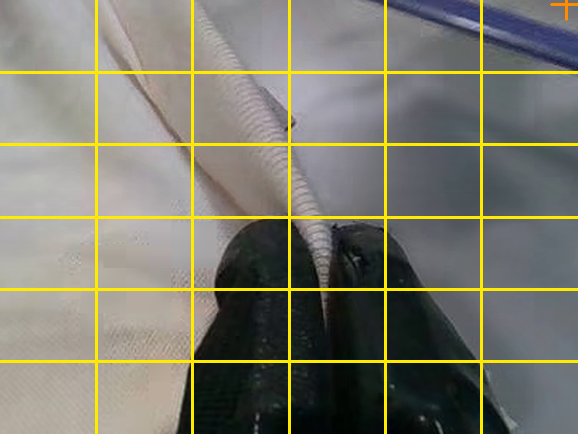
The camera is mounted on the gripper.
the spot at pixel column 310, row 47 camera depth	31.7 cm
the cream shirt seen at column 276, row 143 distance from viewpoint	9.5 cm
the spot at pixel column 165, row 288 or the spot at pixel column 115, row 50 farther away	the spot at pixel column 115, row 50
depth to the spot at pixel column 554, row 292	20.0 cm
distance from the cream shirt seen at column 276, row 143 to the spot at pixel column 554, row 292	14.5 cm
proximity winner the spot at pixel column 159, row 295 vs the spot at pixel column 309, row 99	the spot at pixel column 159, row 295
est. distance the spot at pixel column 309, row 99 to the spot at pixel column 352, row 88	2.2 cm
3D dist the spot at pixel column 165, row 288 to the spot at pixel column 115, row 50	6.3 cm
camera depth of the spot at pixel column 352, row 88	28.9 cm
